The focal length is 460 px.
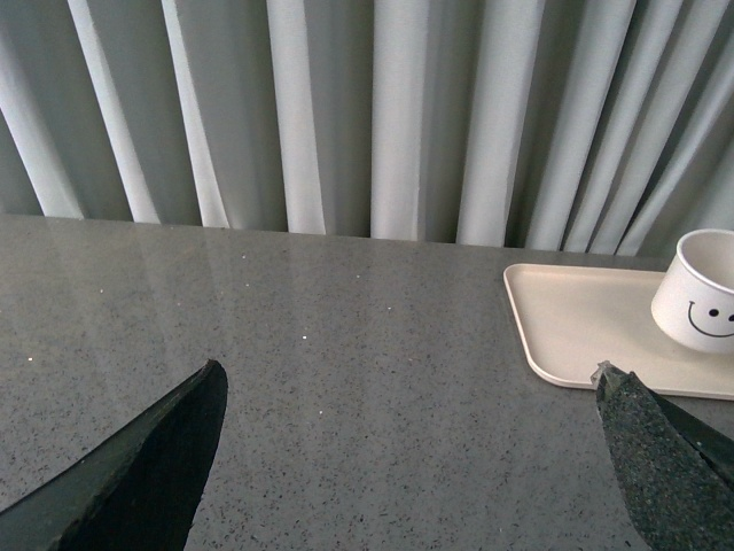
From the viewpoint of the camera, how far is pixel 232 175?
0.668 metres

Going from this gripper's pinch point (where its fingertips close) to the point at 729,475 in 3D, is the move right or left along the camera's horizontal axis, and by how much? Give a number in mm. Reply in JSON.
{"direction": "right", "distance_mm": 45}

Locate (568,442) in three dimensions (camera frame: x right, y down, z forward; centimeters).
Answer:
(16.8, 13.2, 37.6)

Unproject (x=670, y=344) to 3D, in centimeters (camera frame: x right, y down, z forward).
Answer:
(32.4, 6.6, 48.3)

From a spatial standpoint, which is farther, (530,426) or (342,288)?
(342,288)

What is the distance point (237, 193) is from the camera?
0.692m

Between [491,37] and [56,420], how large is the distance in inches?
23.51

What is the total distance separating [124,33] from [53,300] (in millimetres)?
344

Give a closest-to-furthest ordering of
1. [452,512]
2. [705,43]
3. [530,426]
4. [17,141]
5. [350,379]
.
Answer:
[452,512] < [530,426] < [350,379] < [705,43] < [17,141]

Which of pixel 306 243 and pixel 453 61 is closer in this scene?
pixel 453 61

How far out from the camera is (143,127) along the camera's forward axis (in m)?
0.643

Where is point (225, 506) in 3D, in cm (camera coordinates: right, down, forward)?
(-10.0, 16.0, 32.5)

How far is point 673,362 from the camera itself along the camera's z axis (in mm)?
459

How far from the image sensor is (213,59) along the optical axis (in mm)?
568

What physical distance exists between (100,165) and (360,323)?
0.524 meters

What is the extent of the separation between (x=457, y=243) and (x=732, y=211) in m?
0.367

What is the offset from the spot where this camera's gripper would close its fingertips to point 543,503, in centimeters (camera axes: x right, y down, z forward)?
(12.0, 13.9, 22.8)

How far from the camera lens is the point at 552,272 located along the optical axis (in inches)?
23.96

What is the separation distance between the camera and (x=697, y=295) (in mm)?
395

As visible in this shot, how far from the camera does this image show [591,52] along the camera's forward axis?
0.519 m

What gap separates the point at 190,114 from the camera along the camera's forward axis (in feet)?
1.960

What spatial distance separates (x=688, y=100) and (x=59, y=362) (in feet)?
2.520

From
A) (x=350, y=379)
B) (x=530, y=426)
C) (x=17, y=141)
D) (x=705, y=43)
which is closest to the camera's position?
(x=530, y=426)

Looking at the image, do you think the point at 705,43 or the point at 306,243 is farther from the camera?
the point at 306,243

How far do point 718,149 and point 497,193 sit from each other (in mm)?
279

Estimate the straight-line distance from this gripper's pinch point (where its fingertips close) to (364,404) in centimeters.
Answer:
32.0

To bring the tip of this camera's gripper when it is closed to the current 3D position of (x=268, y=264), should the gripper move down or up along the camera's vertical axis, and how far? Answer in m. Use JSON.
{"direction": "up", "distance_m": 0.046}
